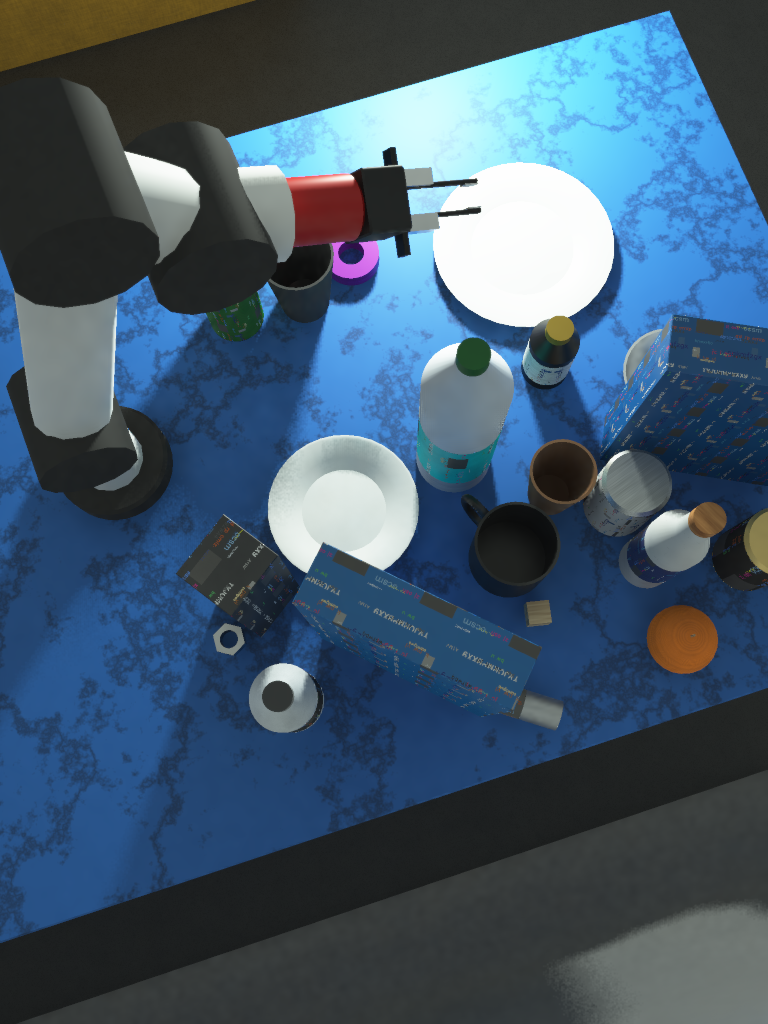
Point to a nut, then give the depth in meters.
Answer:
(221, 634), 1.051 meters

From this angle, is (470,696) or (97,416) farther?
(97,416)

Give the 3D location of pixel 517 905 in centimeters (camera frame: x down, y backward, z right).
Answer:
(55.5, -132.4, 18.8)

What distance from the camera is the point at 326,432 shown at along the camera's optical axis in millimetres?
1120

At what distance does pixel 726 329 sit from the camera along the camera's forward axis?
840 mm

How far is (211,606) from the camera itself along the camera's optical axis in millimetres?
1074

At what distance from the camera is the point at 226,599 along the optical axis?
0.870 metres

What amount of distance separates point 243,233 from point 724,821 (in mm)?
1179

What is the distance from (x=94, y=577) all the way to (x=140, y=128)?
1396mm

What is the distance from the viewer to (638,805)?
1.758 metres

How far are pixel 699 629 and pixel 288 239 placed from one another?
1.926 ft

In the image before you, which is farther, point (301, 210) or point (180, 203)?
point (301, 210)

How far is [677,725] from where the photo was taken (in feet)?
5.871

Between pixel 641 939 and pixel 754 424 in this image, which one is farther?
pixel 641 939

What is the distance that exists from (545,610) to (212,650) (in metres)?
0.377

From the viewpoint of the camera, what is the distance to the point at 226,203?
2.298 ft

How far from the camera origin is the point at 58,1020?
1.587 metres

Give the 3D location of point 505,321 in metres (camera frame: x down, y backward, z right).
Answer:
(-0.230, -1.132, 0.146)

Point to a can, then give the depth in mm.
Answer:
(628, 493), 984 mm
